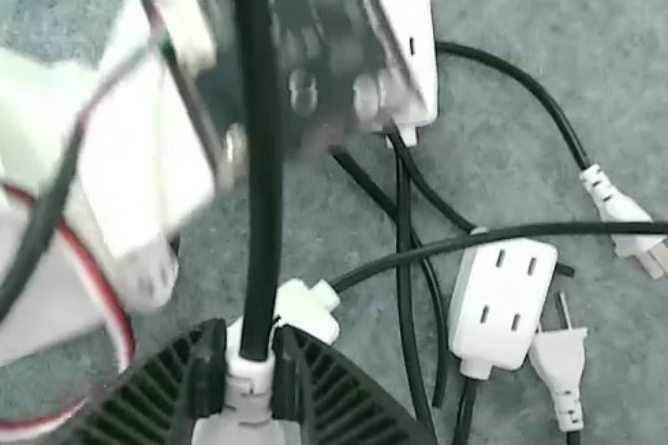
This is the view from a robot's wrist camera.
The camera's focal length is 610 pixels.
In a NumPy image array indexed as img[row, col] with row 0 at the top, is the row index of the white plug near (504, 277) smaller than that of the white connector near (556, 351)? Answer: yes
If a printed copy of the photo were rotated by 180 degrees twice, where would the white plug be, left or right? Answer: right
